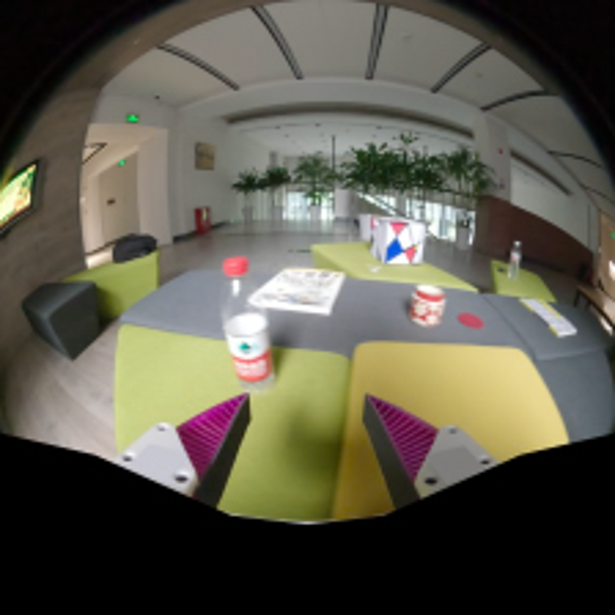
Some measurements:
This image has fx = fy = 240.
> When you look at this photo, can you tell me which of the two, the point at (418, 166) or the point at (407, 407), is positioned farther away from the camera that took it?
The point at (418, 166).
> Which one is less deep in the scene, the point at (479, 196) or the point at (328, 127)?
The point at (479, 196).
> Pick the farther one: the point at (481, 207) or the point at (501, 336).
The point at (481, 207).
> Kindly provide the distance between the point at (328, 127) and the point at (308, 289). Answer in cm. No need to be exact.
Around 730cm.
